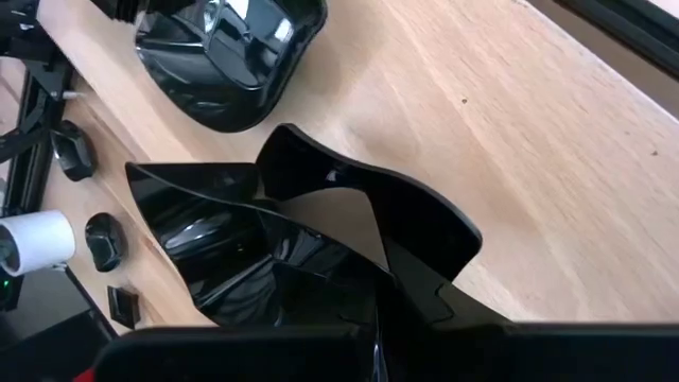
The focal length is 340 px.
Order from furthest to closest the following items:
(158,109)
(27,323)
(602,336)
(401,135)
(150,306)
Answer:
(27,323), (150,306), (158,109), (401,135), (602,336)

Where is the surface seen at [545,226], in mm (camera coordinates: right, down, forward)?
(75, 13, 128)

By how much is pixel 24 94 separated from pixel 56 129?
96 millimetres

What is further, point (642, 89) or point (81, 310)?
point (81, 310)

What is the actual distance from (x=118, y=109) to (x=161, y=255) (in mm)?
314

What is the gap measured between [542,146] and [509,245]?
0.131 feet

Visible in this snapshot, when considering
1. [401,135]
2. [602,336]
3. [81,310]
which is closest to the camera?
[602,336]

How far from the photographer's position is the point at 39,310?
0.722 metres

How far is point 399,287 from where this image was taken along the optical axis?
0.074 meters

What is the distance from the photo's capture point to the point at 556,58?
0.384ft

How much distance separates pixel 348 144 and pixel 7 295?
0.974m

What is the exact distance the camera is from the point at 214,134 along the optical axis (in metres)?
0.196

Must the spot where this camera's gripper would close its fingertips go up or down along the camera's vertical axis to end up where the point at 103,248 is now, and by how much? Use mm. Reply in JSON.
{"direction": "down", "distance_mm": 69}

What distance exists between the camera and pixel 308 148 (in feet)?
0.408

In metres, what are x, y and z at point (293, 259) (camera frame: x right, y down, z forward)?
(-0.016, 0.021, 0.105)

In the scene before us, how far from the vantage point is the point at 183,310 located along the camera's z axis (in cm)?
49.3

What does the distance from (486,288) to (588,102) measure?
0.079 metres

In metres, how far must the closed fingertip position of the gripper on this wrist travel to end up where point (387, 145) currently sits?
0.056

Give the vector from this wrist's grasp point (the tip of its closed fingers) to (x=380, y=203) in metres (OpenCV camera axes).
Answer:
(0.001, -0.015, 0.003)

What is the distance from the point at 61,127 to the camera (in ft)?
1.692

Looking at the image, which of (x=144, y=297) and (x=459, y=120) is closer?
(x=459, y=120)

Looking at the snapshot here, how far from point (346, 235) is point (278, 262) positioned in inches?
1.06

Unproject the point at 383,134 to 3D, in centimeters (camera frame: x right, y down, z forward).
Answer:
(1.6, -2.5, 14.9)

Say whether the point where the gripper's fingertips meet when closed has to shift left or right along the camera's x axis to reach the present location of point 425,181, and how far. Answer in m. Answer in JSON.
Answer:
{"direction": "right", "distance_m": 0.023}

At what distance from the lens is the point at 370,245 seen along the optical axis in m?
0.096

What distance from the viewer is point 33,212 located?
24.82 inches
